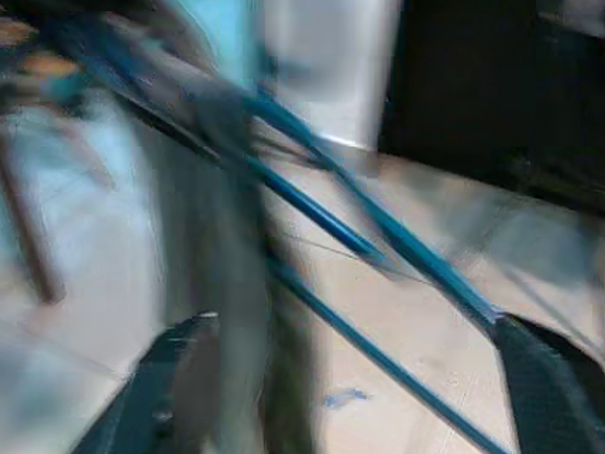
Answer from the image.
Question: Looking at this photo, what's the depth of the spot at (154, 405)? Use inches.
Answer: About 3.2 inches.

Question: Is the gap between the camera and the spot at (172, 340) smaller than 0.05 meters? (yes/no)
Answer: No.

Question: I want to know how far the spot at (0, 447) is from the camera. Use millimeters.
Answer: About 907 millimeters.

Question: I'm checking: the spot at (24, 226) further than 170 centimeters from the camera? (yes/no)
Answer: No.

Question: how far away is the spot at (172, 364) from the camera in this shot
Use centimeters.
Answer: About 8.8 centimeters.

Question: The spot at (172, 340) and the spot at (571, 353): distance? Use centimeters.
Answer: About 6.8 centimeters.

